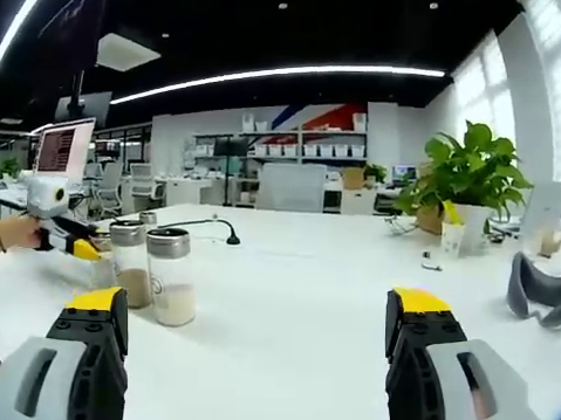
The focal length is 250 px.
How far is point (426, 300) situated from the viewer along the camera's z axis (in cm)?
9.6

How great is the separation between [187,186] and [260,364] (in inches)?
145.32

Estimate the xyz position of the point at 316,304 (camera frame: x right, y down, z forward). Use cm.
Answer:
(5.8, 14.8, 36.3)

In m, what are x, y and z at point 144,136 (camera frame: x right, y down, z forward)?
(-3.185, -1.684, 4.993)

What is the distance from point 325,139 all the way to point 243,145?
6.476ft

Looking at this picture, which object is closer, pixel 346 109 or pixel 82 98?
pixel 82 98

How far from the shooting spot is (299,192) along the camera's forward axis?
1.579 meters

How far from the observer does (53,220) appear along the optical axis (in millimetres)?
291

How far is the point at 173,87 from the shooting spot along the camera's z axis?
384.8 cm

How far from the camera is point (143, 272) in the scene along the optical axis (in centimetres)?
29.8

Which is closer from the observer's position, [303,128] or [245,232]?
[245,232]

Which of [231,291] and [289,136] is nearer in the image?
[231,291]

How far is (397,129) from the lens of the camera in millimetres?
4723

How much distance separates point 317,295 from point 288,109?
215.10 inches

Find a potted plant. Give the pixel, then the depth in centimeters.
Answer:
(467, 177), 51.4 centimeters

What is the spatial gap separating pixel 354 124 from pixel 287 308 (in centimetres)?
521.6

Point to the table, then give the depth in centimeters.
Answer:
(285, 370), 22.1 centimeters

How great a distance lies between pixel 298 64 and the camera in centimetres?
342.6

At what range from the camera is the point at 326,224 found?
968mm
